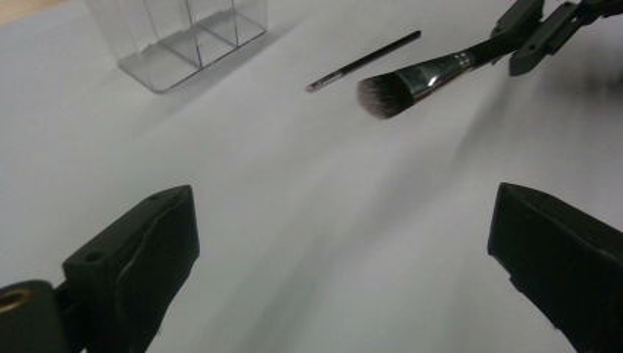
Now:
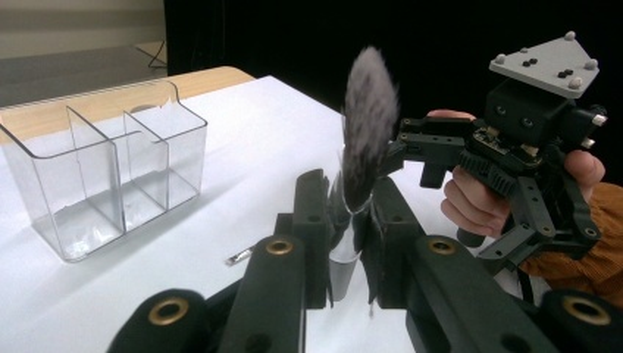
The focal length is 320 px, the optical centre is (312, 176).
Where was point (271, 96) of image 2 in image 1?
out of view
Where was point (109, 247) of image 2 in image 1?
[190, 81]
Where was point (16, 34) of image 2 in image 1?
out of view
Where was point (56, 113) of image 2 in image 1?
out of view
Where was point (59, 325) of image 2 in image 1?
[164, 141]
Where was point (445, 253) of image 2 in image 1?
on the gripper
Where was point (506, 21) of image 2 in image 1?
out of view
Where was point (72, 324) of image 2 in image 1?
[175, 140]
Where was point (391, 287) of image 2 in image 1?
on the gripper
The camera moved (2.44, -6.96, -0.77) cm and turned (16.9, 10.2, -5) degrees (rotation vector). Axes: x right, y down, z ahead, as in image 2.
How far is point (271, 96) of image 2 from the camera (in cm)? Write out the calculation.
Match in image 1: out of view, so can't triangulate
Depth by eye ≈ 54.6 cm
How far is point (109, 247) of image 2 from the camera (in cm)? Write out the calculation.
Match in image 1: (190, 81)
Lens distortion: small
With the camera's turn undone = (190, 81) rotated by (-16.9, -10.2, 5) degrees = (132, 161)
Shift in y = 161 - 247 = -86 px
Pixels from centre = 161 - 176 = -15 px
Depth = (focal length · move down - pixels from centre · move ahead) / shift = (320 · (-6.96) - (-15) · (-0.77)) / (-86) = (-2227.2 - 11.55) / (-86) = -2238.75 / (-86) = 26.0 cm
